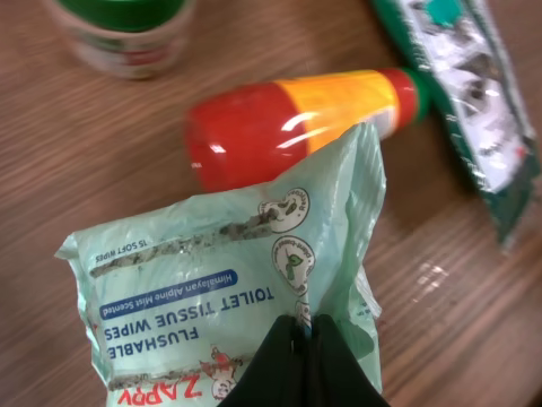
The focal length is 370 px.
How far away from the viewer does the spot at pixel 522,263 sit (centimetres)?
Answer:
30
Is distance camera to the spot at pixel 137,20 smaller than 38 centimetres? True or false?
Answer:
True
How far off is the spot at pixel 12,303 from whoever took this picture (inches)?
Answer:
8
